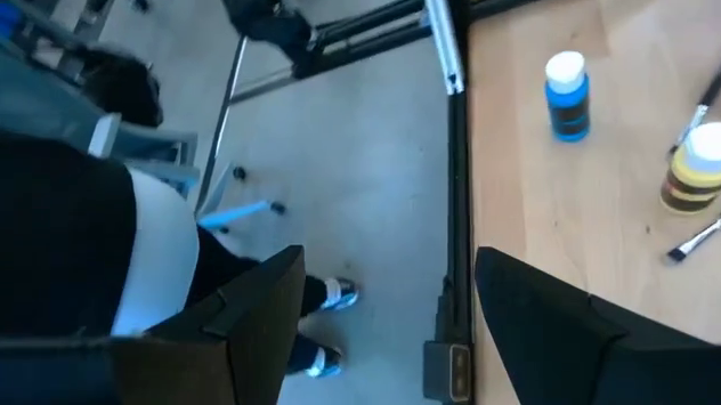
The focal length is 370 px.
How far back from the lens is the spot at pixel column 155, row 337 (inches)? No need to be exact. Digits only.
2
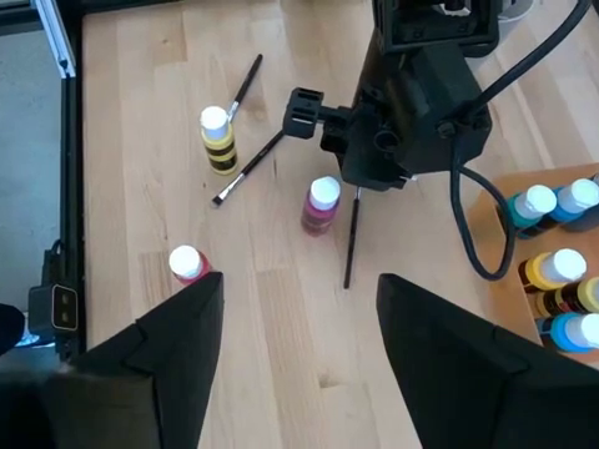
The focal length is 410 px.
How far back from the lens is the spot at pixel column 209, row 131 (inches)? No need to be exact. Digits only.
16
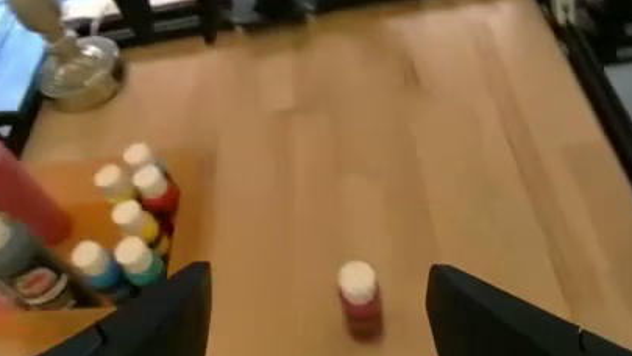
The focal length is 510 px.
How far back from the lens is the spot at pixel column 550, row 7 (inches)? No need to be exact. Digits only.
27
